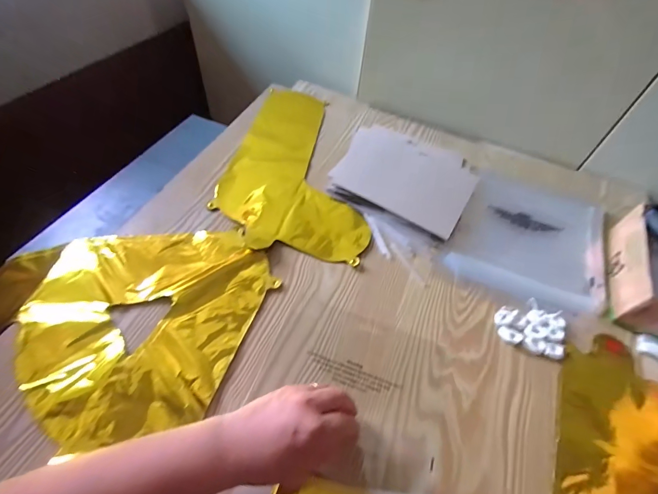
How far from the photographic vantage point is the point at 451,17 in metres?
0.649

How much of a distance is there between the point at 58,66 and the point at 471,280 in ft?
3.403

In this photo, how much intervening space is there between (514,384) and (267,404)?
29.1 centimetres

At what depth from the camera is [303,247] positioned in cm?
49.3

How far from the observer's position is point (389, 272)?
0.480 m

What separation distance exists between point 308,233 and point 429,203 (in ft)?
0.647

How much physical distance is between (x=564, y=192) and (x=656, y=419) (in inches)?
14.49

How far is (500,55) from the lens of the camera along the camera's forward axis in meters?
0.660

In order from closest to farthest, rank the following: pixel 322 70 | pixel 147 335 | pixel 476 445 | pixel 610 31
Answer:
1. pixel 476 445
2. pixel 147 335
3. pixel 610 31
4. pixel 322 70

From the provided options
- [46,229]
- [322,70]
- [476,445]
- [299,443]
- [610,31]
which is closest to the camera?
[299,443]

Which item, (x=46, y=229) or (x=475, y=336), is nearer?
(x=475, y=336)

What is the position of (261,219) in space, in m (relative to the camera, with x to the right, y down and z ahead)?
(-0.101, -0.041, 0.512)

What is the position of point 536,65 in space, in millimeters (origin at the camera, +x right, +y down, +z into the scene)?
(392, -343, 645)

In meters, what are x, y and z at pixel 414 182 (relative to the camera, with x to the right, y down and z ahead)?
(0.140, -0.107, 0.561)

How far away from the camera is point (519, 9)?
24.25 inches

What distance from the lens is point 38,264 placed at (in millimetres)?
456

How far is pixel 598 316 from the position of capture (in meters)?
0.459

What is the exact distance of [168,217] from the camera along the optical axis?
510mm

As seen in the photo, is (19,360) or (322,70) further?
(322,70)

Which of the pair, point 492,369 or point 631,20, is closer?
point 492,369

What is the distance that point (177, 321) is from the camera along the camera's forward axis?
40.5cm

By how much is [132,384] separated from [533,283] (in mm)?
522

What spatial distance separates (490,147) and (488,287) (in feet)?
1.164
